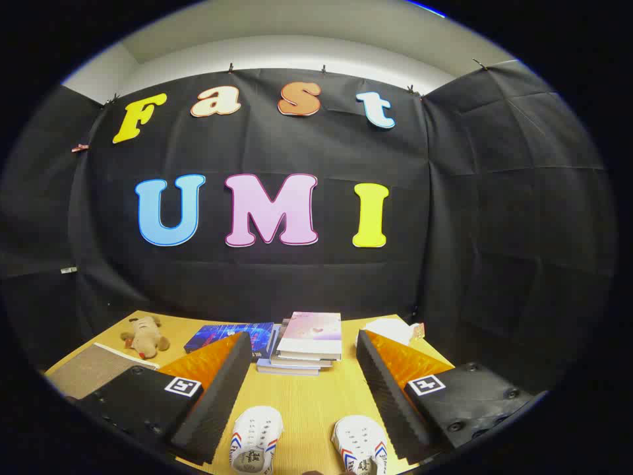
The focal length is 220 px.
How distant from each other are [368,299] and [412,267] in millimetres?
294

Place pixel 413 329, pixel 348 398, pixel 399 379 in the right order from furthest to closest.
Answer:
pixel 413 329, pixel 348 398, pixel 399 379

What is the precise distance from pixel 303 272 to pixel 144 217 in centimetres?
73.8

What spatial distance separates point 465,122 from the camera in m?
0.868

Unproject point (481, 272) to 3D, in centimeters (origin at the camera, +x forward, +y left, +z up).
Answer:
(79.1, -78.2, -17.5)

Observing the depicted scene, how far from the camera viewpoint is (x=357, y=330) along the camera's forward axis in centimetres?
66.3

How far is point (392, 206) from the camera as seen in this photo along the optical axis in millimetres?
965

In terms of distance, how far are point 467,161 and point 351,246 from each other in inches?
33.01

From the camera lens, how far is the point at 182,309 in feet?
2.486

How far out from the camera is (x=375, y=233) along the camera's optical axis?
93.7cm

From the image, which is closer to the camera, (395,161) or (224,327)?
(224,327)

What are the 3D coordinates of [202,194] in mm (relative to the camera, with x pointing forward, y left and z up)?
(762, 451, 199)

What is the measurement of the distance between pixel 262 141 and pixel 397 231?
2.496ft

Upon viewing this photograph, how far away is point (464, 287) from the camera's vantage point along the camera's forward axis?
85.4 centimetres

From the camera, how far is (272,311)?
824 millimetres

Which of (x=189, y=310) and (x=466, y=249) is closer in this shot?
(x=189, y=310)

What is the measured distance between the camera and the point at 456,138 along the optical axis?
0.930m

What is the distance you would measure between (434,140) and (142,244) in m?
1.651

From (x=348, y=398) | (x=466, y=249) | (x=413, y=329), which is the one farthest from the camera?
(x=466, y=249)

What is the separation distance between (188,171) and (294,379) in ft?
3.003

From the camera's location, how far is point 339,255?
2.934 ft

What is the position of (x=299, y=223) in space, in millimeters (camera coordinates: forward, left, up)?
(852, 69, 65)
